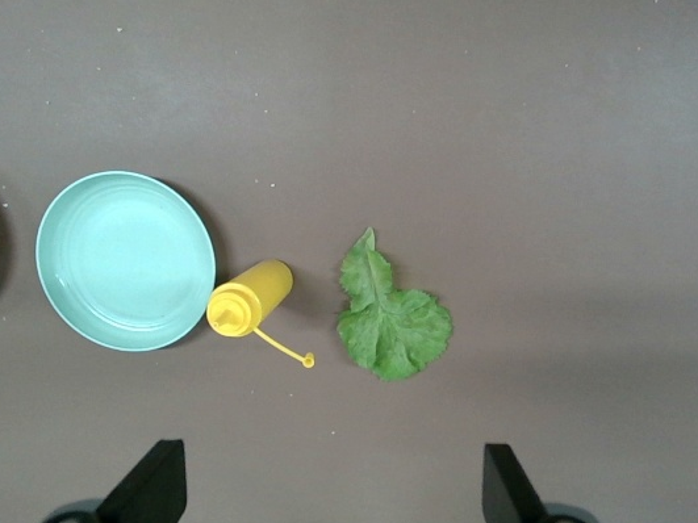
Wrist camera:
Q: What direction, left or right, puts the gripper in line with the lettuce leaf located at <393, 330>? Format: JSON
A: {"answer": "right"}
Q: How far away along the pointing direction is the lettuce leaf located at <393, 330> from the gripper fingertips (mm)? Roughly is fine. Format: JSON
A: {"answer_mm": 395}
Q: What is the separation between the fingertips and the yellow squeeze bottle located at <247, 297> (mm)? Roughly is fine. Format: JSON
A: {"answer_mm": 281}
